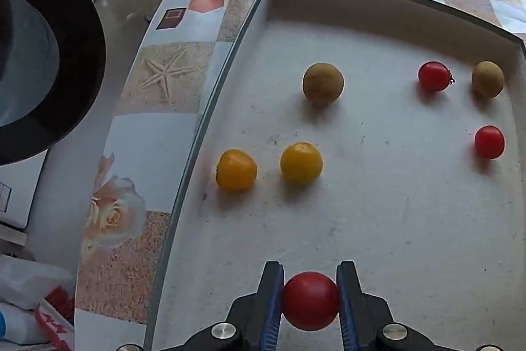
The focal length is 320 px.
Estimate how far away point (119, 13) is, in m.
0.85
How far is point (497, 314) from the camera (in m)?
0.16
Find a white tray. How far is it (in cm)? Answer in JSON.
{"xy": [442, 233], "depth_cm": 16.9}
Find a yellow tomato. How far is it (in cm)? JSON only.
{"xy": [300, 162], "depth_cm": 15.7}
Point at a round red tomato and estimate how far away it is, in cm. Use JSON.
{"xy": [311, 293], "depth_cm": 10.9}
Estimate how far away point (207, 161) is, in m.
0.16
